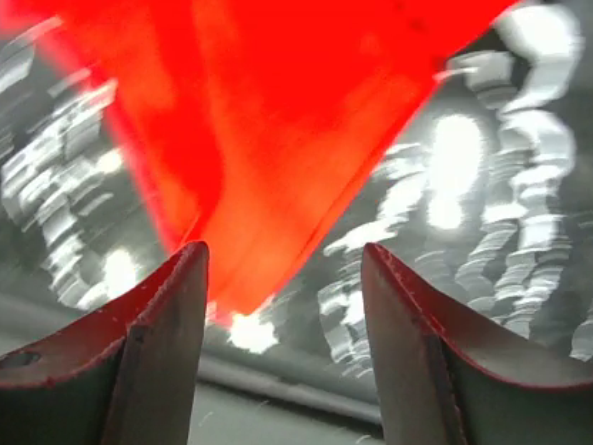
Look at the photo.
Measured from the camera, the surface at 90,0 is 228 mm away.
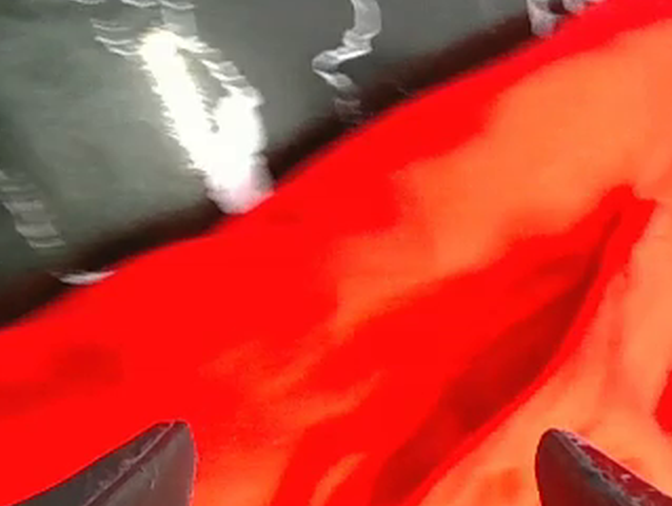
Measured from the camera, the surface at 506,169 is 199 mm away.
